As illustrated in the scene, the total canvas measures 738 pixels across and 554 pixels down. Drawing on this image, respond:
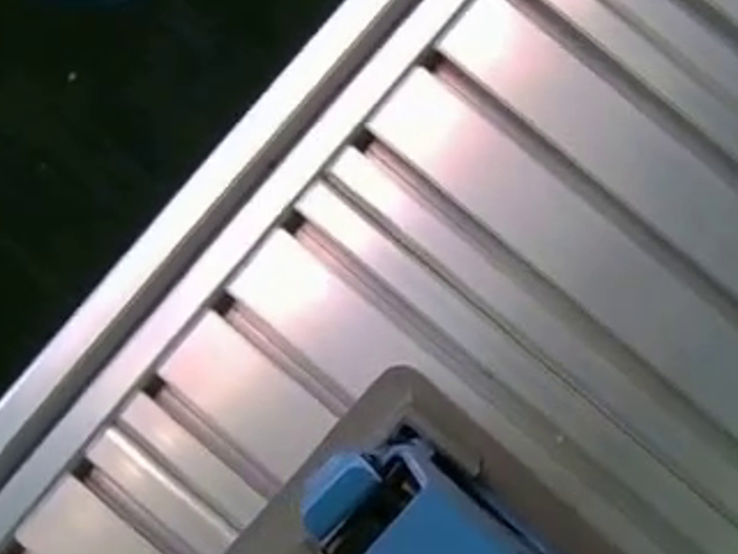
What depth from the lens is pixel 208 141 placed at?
3.949ft

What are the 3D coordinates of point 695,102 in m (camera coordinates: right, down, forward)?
(0.122, -0.065, 0.335)

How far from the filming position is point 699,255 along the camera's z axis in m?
0.327

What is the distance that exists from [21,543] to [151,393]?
0.072 metres

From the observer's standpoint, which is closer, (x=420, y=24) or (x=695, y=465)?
(x=695, y=465)

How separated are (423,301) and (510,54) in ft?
0.322

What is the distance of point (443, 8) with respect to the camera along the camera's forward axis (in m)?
0.349

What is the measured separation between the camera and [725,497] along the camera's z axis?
31.5cm

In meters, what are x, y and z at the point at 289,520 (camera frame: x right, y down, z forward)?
(-0.028, 0.086, 0.322)

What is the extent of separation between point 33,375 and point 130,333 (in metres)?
0.037

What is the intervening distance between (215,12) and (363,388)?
991 mm

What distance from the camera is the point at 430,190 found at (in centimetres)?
34.6

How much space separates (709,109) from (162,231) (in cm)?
20.8

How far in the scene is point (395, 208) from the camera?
34.2cm

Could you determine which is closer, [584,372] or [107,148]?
[584,372]

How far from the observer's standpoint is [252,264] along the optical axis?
1.133 feet

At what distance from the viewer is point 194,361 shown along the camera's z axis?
34.2cm

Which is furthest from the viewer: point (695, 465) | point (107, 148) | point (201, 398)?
point (107, 148)

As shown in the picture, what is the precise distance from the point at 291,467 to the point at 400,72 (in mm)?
151

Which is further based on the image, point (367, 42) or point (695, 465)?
point (367, 42)

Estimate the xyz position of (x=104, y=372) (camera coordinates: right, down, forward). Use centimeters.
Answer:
(-9.6, 3.6, 34.5)

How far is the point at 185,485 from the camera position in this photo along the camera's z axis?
0.337m

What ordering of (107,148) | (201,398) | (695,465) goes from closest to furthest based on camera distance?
1. (695,465)
2. (201,398)
3. (107,148)
